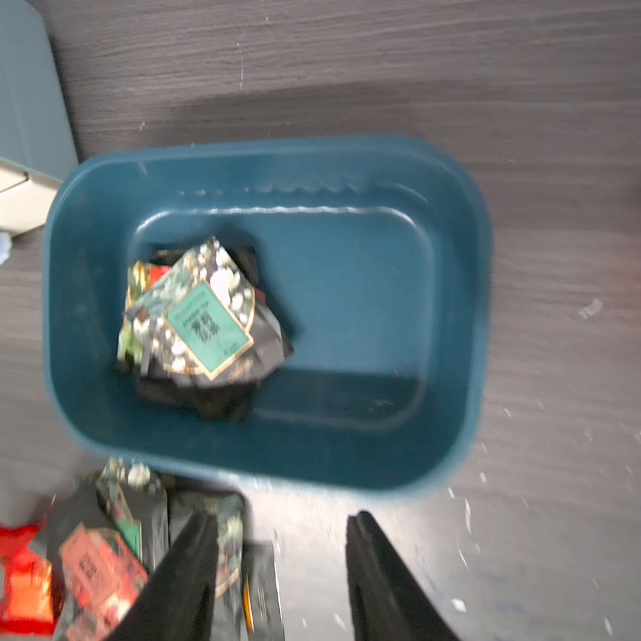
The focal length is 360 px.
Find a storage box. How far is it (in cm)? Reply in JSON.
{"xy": [271, 146], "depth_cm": 18.3}
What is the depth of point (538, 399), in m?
0.216
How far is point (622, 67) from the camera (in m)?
0.198
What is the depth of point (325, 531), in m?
0.252
